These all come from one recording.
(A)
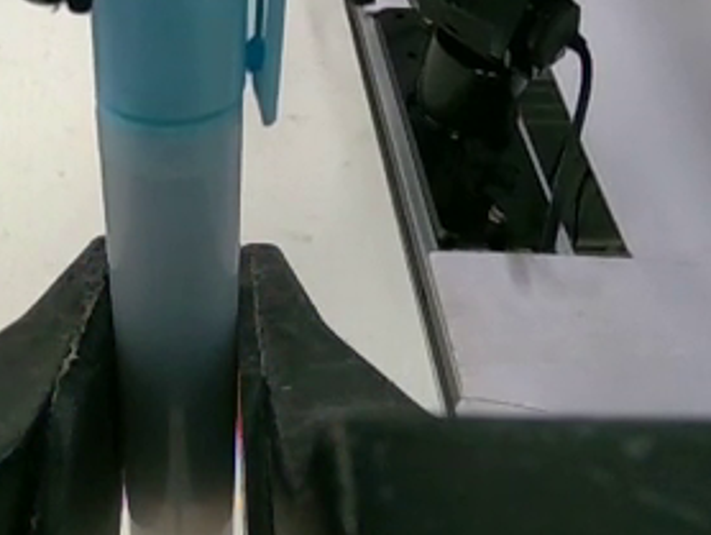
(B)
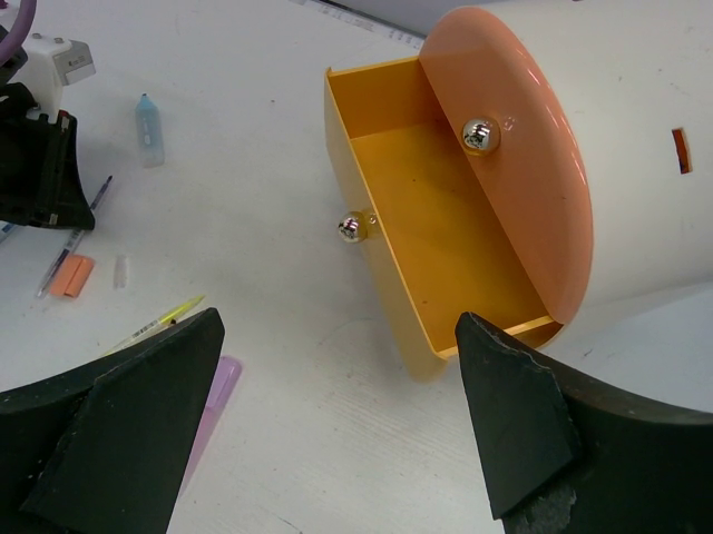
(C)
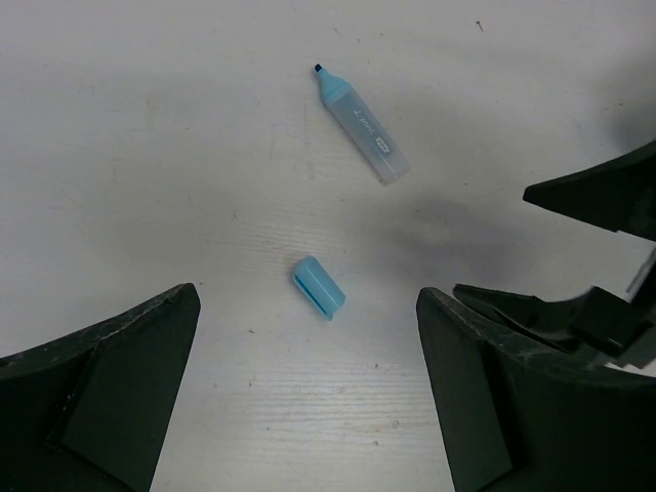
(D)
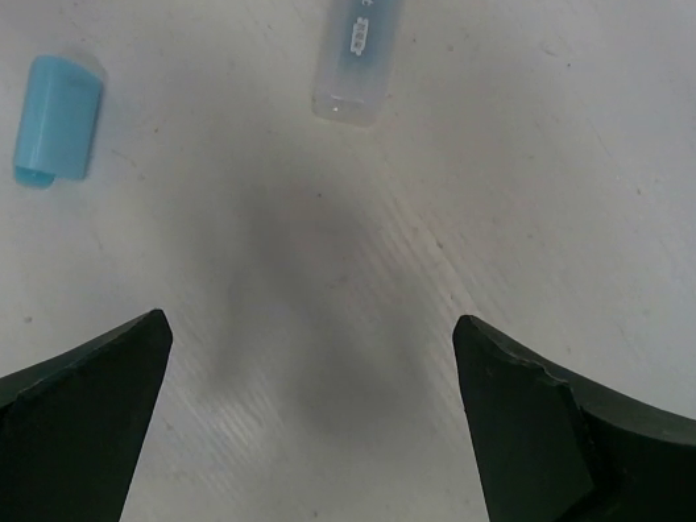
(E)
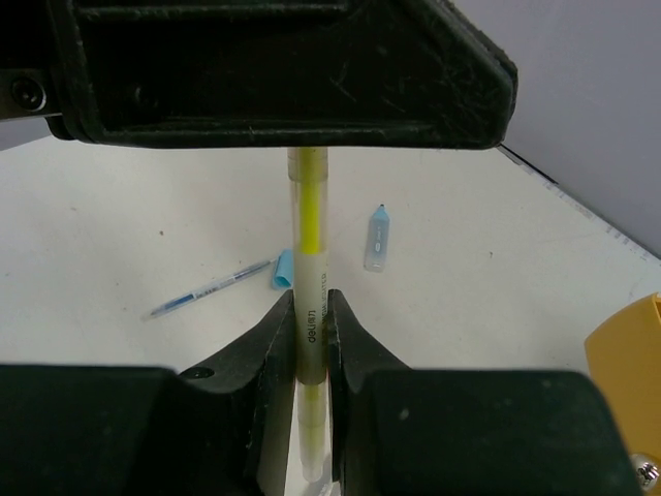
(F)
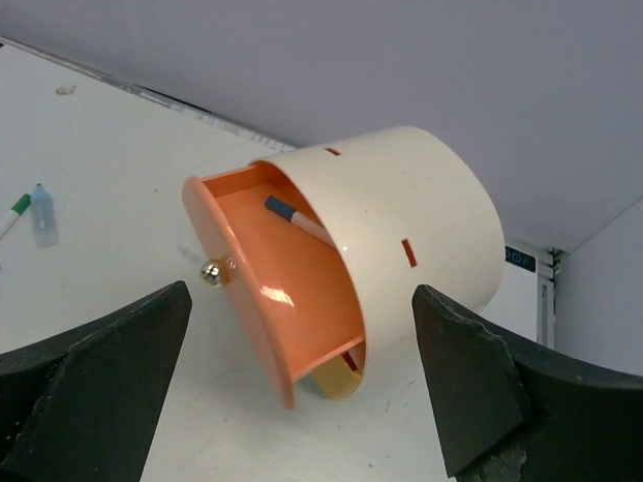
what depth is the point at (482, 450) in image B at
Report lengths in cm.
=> about 12.4 centimetres
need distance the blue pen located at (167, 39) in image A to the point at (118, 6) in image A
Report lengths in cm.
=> about 0.5 centimetres
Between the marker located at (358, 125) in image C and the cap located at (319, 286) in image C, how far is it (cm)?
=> about 12.1 centimetres
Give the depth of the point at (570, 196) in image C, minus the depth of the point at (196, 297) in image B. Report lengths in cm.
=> -17.6 centimetres
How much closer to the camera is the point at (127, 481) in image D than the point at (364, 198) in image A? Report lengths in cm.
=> 46.2 centimetres
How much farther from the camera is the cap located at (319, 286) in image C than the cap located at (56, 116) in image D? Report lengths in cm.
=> 9.7 centimetres
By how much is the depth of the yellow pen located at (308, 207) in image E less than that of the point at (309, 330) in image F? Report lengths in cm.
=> 21.7 centimetres
